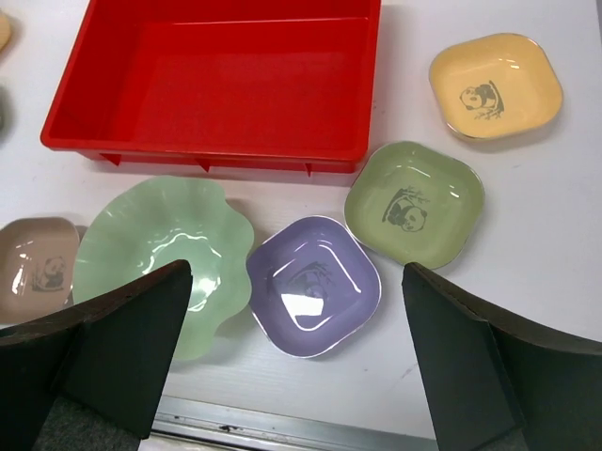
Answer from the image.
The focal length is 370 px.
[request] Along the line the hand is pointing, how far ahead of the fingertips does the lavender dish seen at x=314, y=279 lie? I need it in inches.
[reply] 6.2
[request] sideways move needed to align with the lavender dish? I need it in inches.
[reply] right 0.4
